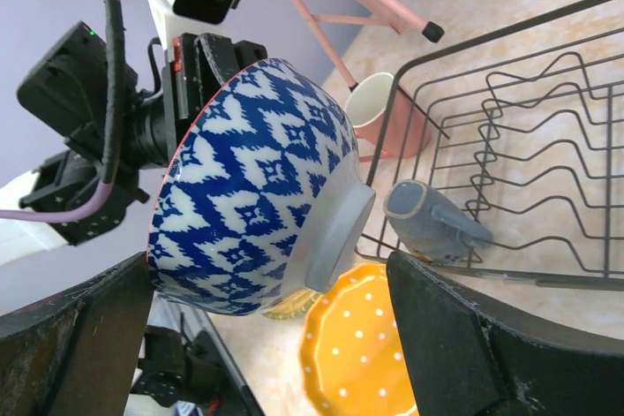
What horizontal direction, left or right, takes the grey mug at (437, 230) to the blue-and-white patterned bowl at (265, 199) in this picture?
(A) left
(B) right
(A)
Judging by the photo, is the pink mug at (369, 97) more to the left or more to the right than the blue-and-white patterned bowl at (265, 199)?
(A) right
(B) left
(A)
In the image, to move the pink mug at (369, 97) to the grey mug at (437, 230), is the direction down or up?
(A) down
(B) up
(A)
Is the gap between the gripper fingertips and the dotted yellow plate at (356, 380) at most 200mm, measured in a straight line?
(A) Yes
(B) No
(B)
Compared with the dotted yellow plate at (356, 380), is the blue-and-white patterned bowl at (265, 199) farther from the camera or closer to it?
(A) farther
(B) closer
(B)
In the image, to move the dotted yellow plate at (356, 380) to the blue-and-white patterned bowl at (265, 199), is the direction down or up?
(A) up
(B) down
(A)
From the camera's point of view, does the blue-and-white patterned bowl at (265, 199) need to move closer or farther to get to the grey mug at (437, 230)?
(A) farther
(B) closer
(A)
